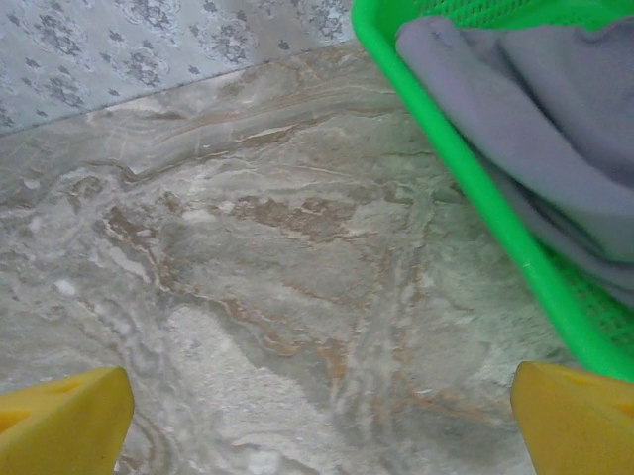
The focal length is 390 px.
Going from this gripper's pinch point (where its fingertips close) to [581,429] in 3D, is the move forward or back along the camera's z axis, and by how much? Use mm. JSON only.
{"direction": "back", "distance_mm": 22}

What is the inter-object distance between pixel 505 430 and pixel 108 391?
0.244 metres

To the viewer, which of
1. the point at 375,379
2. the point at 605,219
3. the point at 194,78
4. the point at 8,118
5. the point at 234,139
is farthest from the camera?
the point at 8,118

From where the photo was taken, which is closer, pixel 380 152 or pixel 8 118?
pixel 380 152

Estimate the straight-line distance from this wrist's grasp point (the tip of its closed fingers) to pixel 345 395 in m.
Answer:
0.201

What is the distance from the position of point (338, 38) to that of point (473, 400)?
38.7 cm

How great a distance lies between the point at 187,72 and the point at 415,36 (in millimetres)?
312

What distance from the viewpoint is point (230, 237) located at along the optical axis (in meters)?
0.363

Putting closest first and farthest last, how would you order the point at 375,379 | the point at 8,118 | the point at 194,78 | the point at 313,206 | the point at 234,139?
the point at 375,379
the point at 313,206
the point at 234,139
the point at 194,78
the point at 8,118

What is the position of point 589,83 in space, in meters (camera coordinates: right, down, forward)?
(0.203, -0.116, 0.286)

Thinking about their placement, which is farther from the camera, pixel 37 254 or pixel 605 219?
pixel 37 254

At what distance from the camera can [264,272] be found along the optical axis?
33.8 cm

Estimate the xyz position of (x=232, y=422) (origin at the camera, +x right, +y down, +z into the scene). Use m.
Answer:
(-0.065, 0.139, 0.291)

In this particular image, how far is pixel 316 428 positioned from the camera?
0.273 m

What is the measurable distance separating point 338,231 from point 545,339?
0.568 ft

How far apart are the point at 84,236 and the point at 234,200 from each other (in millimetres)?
178

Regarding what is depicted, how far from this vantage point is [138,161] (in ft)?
1.457

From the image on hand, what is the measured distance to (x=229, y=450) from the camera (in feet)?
0.926

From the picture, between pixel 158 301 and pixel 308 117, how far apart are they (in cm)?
23.4

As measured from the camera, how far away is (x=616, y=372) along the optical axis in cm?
16.5

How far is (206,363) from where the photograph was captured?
31.6 centimetres

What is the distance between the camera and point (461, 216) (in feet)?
1.022

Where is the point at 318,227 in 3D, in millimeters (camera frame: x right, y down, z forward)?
(0, -10, 343)

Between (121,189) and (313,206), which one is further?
(121,189)

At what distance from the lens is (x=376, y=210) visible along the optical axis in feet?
1.098

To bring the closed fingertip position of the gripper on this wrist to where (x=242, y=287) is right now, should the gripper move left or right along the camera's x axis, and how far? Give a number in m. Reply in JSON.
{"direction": "left", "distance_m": 0.067}

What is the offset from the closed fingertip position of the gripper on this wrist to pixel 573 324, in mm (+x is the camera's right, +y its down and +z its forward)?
(115, 4, 81)
